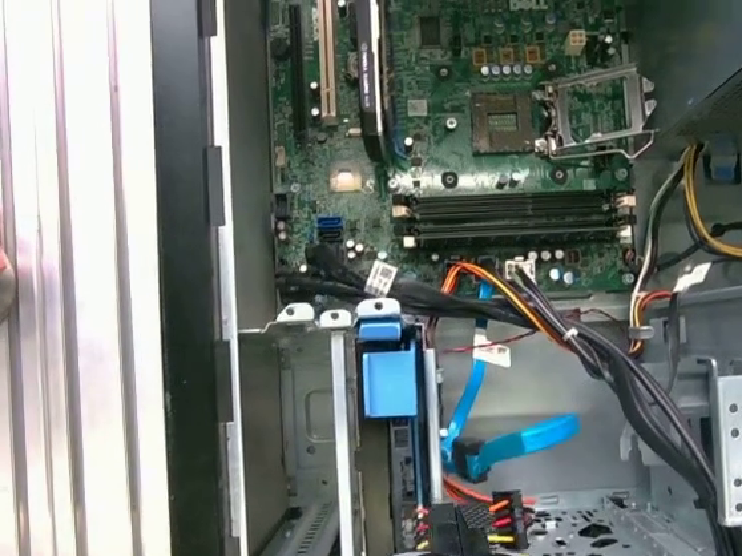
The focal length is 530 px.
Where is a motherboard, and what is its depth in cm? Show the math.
Position in the image: (447, 132)
Edge pixels: (273, 147), (634, 147)
Apparent span = 634 − 273 = 361 px
Physical span ≈ 24.1 cm
Depth = focal length × physical span ÷ apparent span = 530 × 24.1 ÷ 361 = 35.4 cm
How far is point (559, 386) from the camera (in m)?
0.374
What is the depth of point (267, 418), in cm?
32.9
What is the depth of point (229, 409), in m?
0.203
